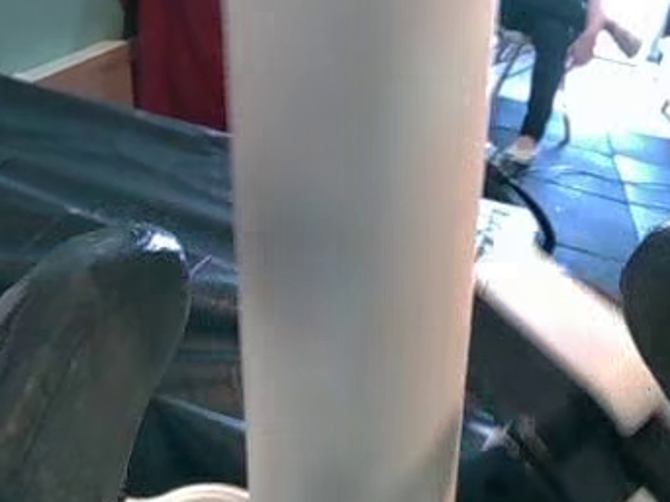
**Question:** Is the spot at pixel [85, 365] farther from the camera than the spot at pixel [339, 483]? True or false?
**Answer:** False

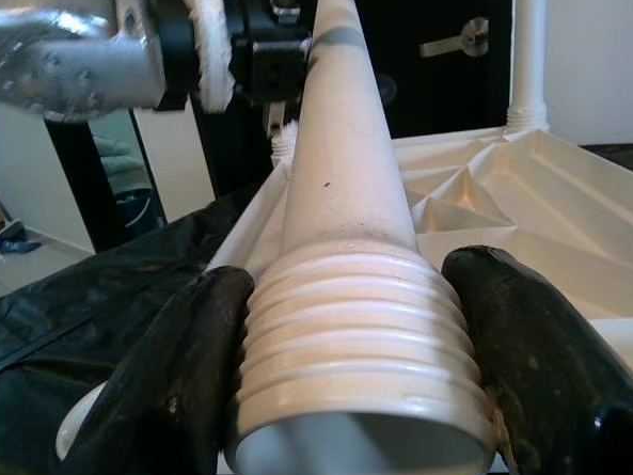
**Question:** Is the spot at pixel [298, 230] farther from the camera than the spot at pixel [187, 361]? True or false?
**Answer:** True

